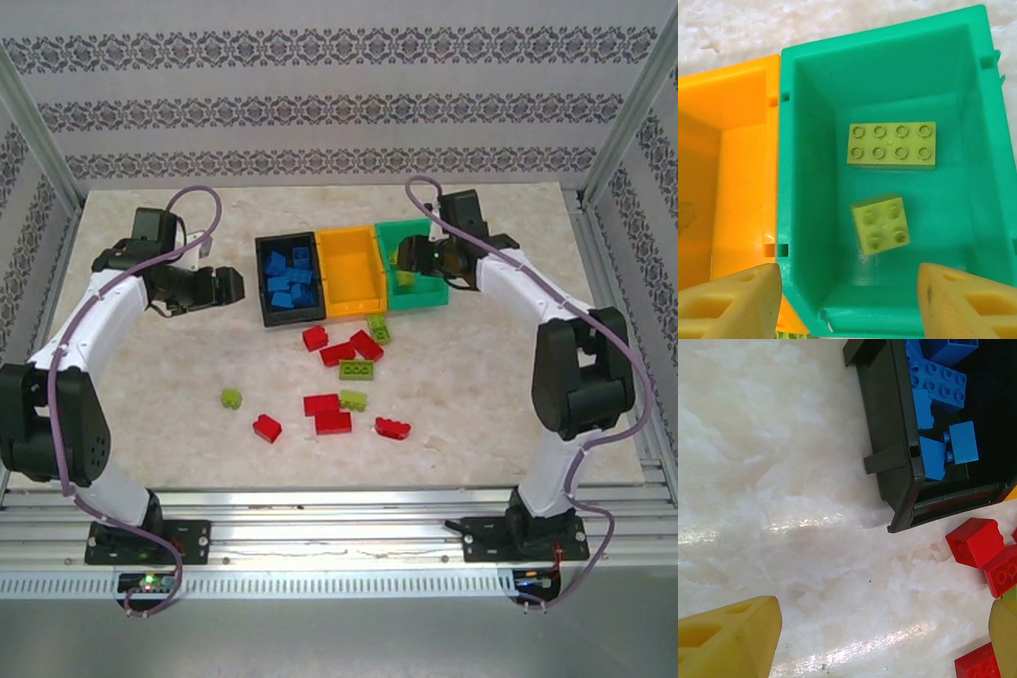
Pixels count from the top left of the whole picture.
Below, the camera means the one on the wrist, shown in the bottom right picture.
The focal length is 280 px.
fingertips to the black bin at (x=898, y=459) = Right: 0.008 metres / up: 0.023 metres / forward: 0.107 metres
